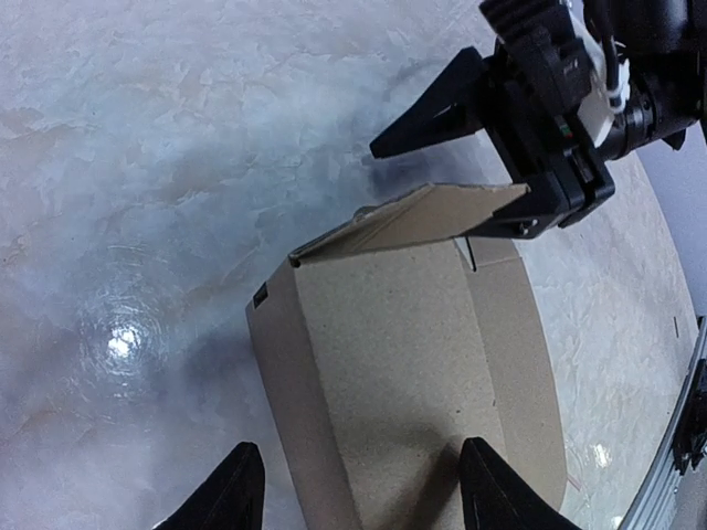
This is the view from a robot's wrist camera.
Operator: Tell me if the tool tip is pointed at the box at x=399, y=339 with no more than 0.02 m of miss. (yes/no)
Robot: No
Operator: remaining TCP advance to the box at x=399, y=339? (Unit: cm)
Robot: 1.5 cm
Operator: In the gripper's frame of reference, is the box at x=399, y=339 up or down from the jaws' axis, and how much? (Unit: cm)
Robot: 2.8 cm up
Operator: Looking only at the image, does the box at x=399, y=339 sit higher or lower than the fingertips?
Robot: Higher
